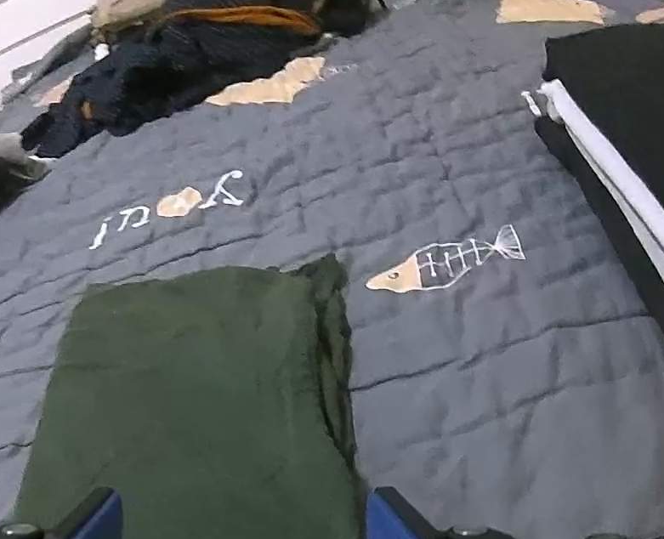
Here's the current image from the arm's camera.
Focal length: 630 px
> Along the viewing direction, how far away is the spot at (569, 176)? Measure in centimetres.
About 57.9 cm.
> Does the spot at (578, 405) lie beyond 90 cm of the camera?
Nope.
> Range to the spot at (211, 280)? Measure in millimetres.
About 527 mm.
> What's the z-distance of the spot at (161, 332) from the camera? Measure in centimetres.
About 49.8 cm.
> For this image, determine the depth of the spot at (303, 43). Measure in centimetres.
About 110.3 cm.
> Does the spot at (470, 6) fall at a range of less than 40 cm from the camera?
Nope.
